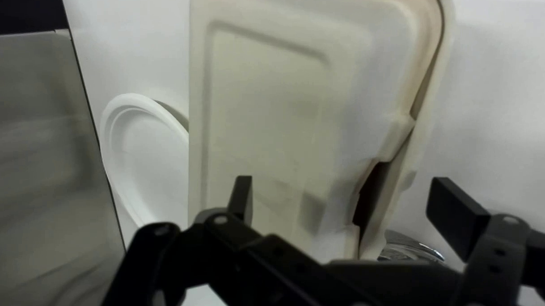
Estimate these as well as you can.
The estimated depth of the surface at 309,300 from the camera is 0.072 metres.
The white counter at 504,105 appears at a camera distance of 0.173 metres.
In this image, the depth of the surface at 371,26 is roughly 0.134 metres.
